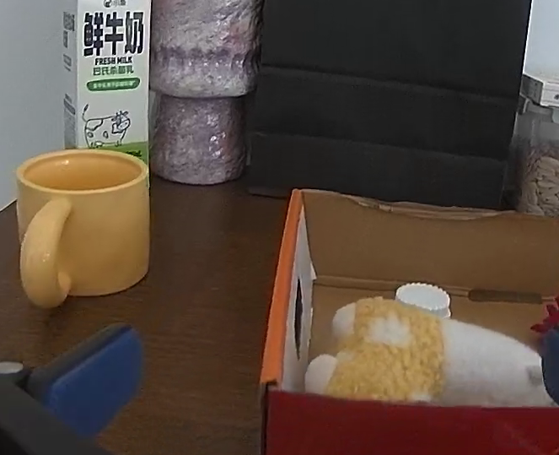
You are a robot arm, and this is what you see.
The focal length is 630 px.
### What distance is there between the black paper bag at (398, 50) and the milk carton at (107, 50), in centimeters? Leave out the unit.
27.2

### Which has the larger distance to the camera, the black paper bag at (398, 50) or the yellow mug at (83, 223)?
black paper bag

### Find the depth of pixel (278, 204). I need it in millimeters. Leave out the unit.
609

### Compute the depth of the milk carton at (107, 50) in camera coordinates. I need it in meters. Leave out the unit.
0.544

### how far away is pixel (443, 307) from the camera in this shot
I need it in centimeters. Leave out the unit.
40.6

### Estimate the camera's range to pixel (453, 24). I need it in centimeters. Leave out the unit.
55.6

